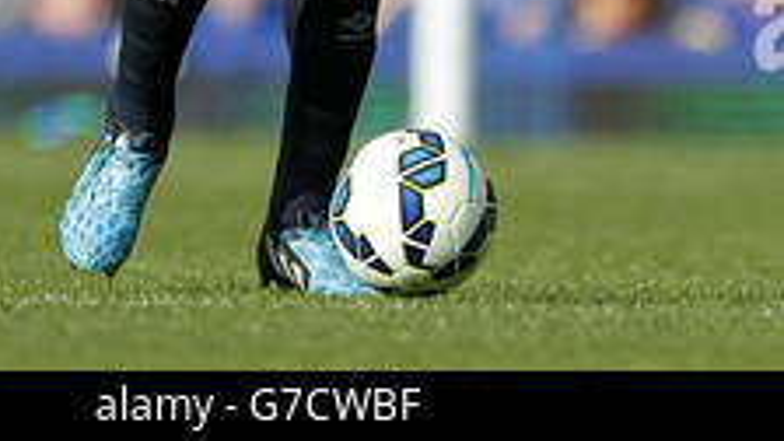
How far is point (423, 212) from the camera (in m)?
10.99
